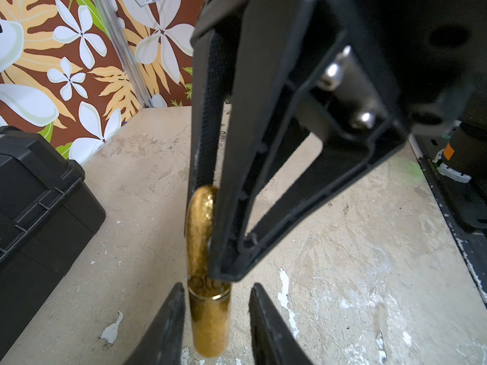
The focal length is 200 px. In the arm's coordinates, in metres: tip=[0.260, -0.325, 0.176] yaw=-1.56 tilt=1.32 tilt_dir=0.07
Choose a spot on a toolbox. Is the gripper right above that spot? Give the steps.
Toolbox: pixel (17, 214)
Going straight down, the gripper lands at: (219, 294)
Gap right in the picture ≈ -0.262 m
Gap up in the picture ≈ 0.121 m
Picture right, in the arm's axes = (cos(yaw), sin(yaw)) = (cos(-1.56), sin(-1.56)) = (0.011, -1.000)
Picture up, in the arm's axes = (-sin(yaw), cos(yaw)) = (1.000, 0.011)
Move = gap right × picture right + gap up × picture up = -0.262 × (0.011, -1.000) + 0.121 × (1.000, 0.011) = (0.118, 0.263) m
New position = tip + move = (0.260, -0.325) + (0.118, 0.263) = (0.378, -0.062) m
Length of the move = √(0.118² + 0.263²) = 0.288 m
Lined up (within 0.02 m)? 0.288 ≥ 0.02, so no
